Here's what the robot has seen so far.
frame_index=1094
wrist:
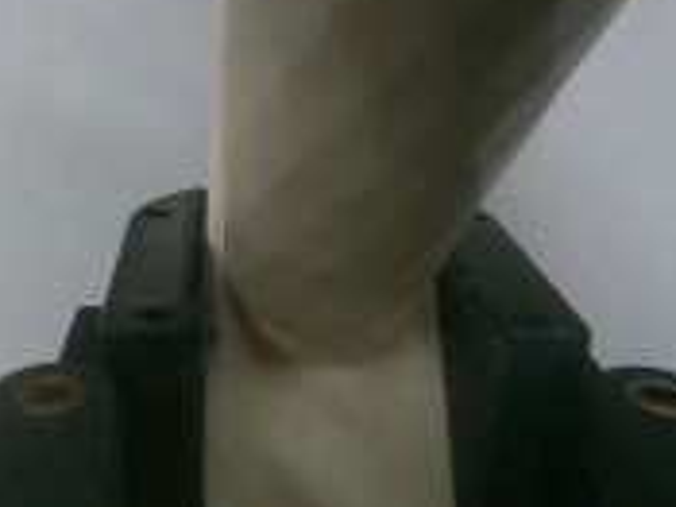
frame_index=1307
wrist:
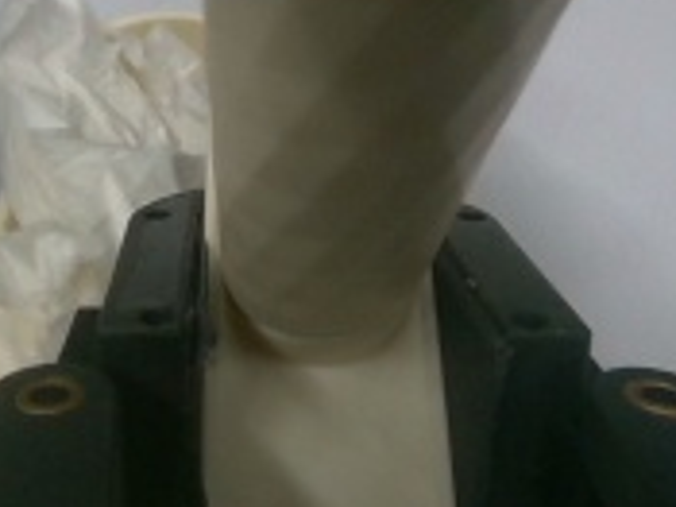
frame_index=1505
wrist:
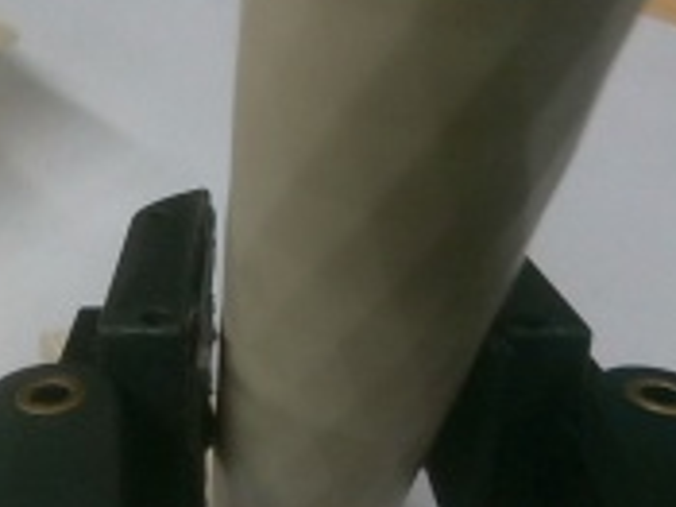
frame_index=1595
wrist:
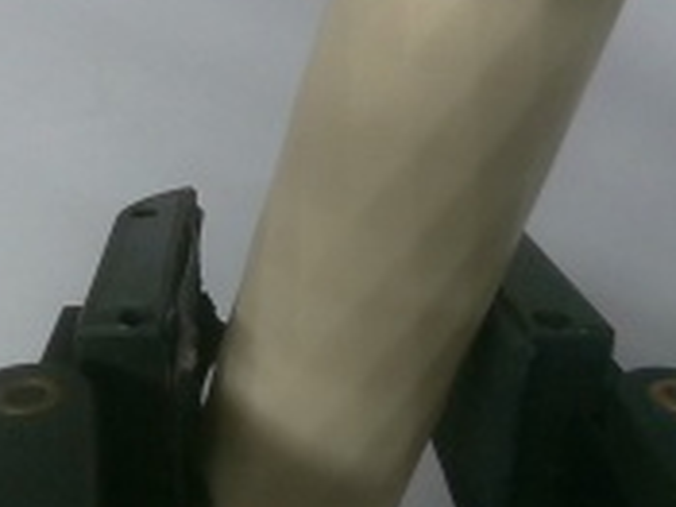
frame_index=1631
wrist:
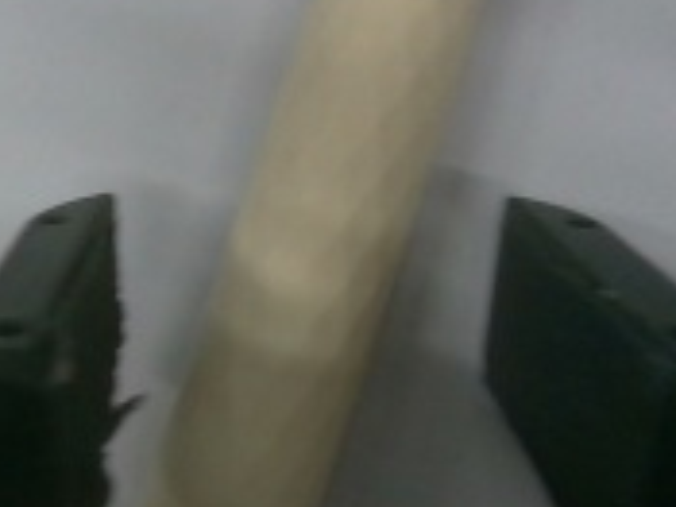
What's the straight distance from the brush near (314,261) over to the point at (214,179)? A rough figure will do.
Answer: approximately 4 cm
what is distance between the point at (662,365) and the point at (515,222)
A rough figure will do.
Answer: approximately 3 cm
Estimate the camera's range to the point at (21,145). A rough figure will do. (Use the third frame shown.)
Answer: approximately 32 cm
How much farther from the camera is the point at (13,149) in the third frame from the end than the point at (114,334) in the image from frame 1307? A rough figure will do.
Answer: 25 cm
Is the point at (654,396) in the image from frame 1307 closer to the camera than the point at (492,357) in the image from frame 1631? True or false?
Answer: true
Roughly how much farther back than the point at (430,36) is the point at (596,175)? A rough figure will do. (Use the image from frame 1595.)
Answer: approximately 9 cm
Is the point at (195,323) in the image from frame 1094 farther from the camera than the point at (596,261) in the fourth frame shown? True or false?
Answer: false
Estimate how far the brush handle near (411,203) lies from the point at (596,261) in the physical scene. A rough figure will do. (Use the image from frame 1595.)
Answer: approximately 9 cm
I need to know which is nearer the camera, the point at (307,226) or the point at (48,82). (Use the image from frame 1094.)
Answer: the point at (307,226)
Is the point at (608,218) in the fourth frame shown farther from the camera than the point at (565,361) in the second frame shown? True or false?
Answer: true
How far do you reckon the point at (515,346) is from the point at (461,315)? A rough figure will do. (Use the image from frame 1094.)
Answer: approximately 1 cm
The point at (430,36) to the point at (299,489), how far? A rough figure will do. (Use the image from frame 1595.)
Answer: approximately 4 cm
